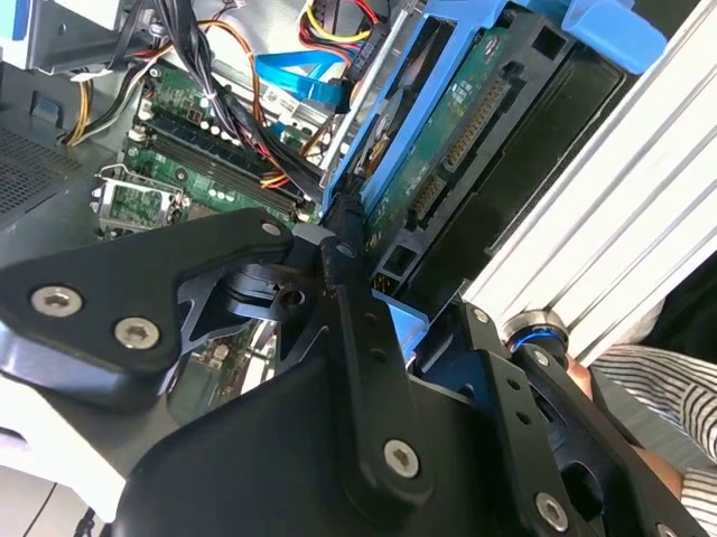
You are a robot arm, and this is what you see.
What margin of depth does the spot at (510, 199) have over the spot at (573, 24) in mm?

22 mm

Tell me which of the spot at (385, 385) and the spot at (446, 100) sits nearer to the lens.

the spot at (385, 385)

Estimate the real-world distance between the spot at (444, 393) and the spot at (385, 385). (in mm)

21 mm

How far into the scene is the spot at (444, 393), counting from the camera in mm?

90 mm

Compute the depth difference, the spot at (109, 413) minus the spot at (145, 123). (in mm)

-284 mm

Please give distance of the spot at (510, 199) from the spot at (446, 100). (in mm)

32 mm

